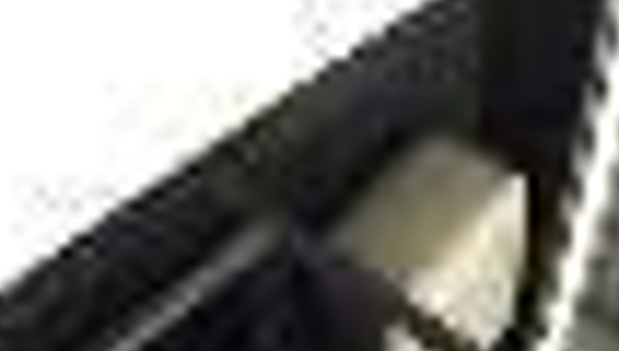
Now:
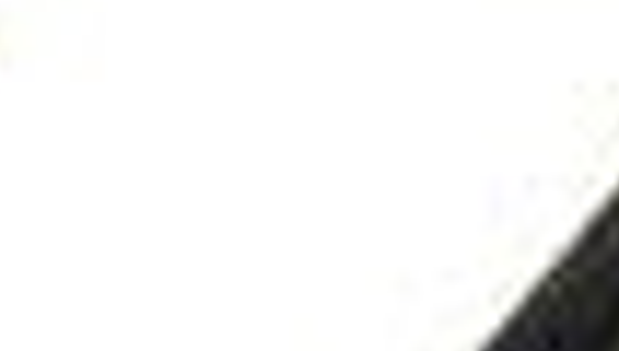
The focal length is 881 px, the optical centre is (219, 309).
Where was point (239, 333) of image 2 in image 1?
out of view
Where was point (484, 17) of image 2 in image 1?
out of view
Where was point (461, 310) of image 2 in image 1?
[231, 79]
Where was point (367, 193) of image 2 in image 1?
out of view
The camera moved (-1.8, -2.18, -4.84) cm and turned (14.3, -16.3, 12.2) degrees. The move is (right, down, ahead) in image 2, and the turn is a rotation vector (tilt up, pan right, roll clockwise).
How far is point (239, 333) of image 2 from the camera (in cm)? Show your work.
In image 1: out of view, so can't triangulate
Estimated depth ≈ 45.5 cm
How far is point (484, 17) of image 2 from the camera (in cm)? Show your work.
In image 1: out of view, so can't triangulate
Estimated depth ≈ 51.6 cm
